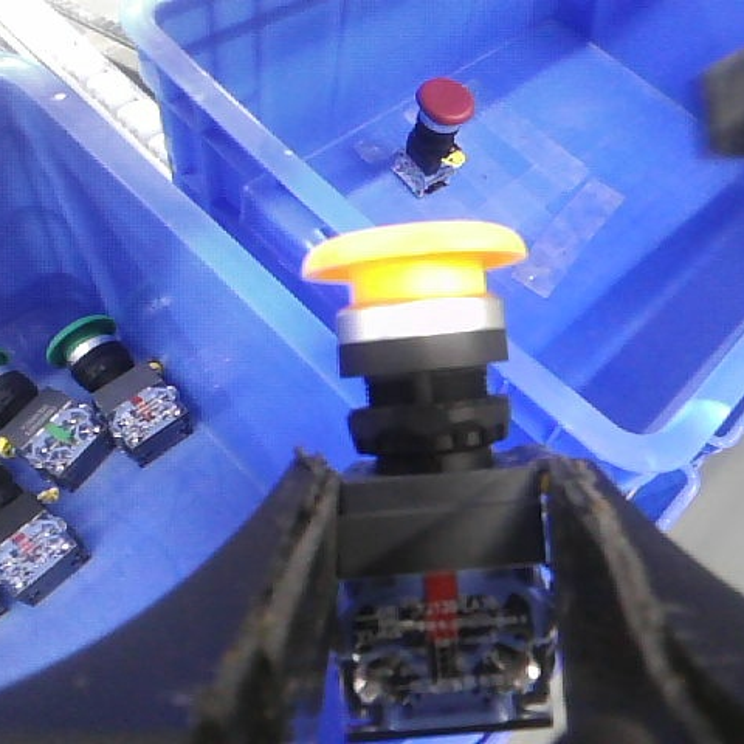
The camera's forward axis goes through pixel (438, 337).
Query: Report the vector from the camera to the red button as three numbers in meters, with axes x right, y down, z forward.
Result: (0.005, -0.153, 0.490)
